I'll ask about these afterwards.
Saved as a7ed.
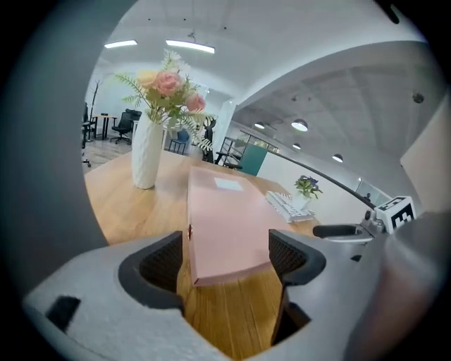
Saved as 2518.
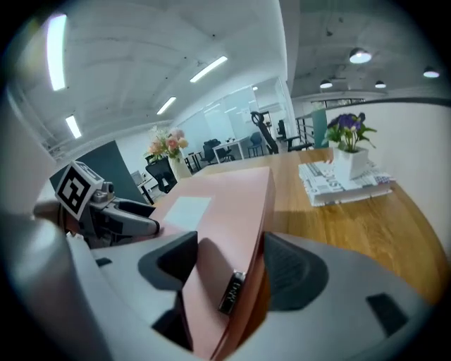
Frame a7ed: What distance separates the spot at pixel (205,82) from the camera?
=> around 8.8 feet
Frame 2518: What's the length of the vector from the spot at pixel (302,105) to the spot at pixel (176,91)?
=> around 19.5 feet
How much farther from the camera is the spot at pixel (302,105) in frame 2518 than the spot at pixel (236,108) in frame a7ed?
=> 1.9 feet
